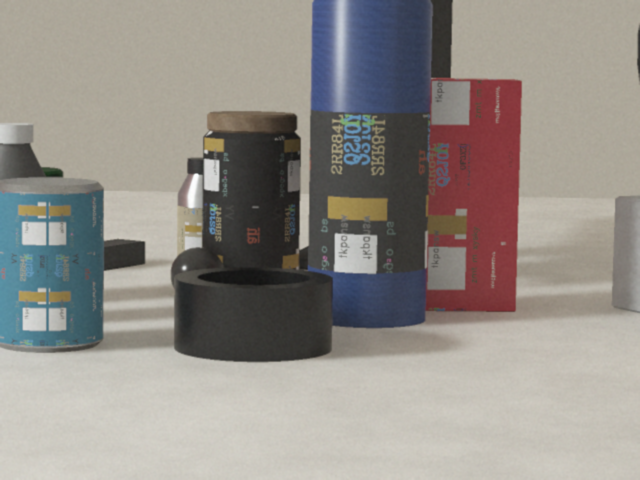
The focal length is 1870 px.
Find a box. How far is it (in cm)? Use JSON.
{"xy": [473, 194], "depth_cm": 142.2}
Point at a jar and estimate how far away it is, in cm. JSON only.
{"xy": [252, 188], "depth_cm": 150.4}
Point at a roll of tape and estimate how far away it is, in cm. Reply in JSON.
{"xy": [253, 314], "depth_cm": 119.9}
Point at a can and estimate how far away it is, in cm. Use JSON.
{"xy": [51, 264], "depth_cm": 121.4}
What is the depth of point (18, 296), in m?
1.22
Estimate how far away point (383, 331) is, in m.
1.33
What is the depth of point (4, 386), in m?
1.11
